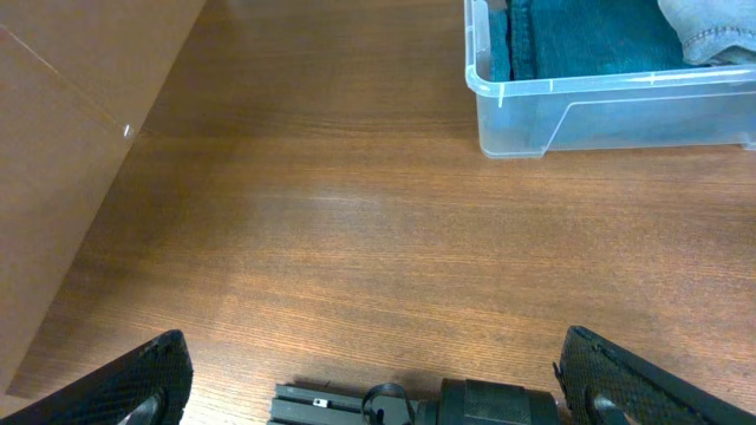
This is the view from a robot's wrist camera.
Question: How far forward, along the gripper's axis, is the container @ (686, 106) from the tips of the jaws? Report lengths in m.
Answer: Approx. 0.290 m

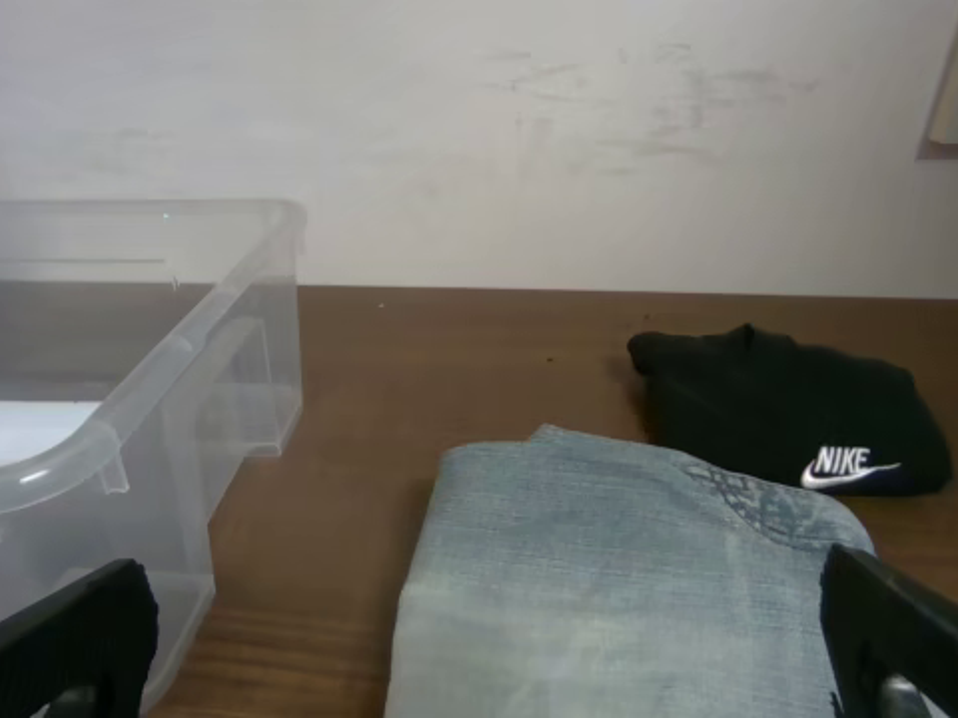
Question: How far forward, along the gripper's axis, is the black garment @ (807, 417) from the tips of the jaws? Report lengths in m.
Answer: Approx. 0.262 m

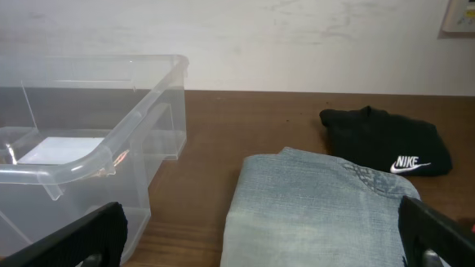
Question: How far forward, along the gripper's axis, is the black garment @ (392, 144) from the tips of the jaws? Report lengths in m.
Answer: Approx. 0.263 m

